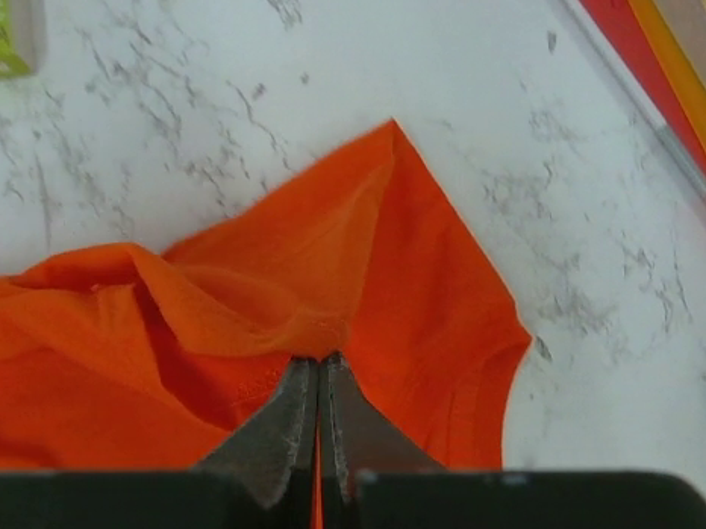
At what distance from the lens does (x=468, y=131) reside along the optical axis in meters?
0.328

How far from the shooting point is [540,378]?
300mm

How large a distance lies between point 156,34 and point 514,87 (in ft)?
0.665

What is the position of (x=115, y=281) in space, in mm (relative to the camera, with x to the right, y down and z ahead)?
(-110, 8, 269)

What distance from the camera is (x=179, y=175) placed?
1.029ft

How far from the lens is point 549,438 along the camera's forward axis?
0.294m

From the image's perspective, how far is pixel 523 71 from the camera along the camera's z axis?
33.8 centimetres

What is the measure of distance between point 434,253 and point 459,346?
48mm

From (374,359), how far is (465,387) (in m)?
0.046

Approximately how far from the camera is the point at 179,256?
0.294 metres

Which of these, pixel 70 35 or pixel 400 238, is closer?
pixel 400 238

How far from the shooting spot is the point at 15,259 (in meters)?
0.299

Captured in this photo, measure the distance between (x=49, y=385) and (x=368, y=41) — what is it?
0.811ft

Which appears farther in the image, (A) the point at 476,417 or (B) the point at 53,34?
(B) the point at 53,34

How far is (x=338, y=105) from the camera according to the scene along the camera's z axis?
32.7 cm

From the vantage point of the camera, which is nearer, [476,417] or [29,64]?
[476,417]

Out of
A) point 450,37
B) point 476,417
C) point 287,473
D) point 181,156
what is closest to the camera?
point 287,473

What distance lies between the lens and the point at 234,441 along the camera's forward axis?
0.288 feet

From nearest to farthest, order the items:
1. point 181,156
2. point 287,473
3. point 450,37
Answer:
point 287,473 < point 181,156 < point 450,37

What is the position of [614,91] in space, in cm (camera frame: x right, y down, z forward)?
(14.6, -9.6, 33.8)

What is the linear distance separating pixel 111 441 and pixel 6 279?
9.2 cm

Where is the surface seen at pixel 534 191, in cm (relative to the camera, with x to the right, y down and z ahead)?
(9.7, -3.9, 32.2)

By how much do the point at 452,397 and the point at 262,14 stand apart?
0.770 feet
